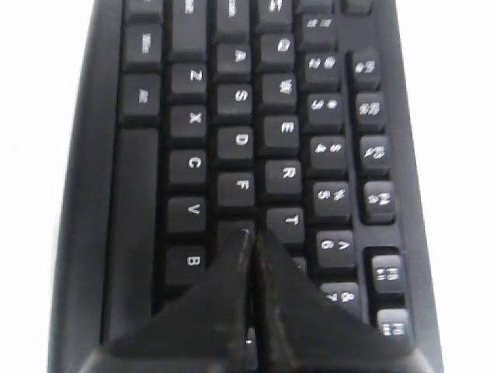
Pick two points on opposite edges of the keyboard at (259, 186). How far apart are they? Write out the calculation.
True size ≈ 14.4 cm
Endpoints: (66, 186), (418, 186)
Size in pixels = 418 - 66 = 352 px
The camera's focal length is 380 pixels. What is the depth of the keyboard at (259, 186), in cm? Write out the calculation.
Distance = focal length · true size / size in pixels = 380 · 14.4 / 352 = 15.5 cm
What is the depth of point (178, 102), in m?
0.16
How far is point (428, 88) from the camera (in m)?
0.19
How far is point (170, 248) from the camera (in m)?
0.14
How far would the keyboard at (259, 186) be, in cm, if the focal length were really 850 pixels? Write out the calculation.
Distance = focal length · true size / size in pixels = 850 · 14.4 / 352 = 34.8 cm
